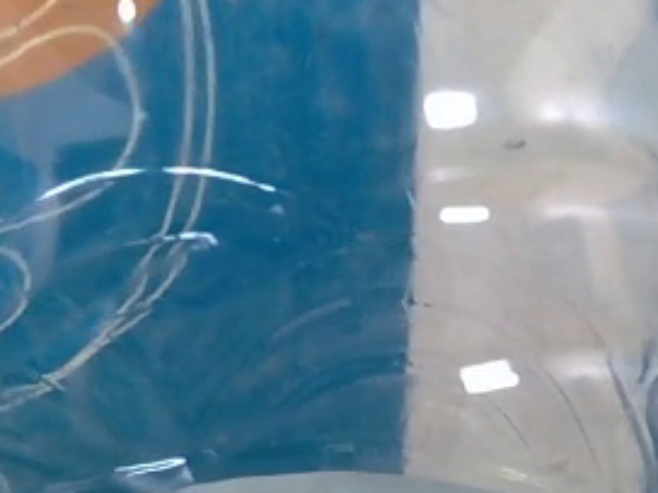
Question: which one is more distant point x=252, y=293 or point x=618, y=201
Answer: Point x=618, y=201

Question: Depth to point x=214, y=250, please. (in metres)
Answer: 0.280 m

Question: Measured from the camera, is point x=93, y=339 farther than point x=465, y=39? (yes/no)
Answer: No

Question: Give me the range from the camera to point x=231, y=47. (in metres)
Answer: 0.285 m

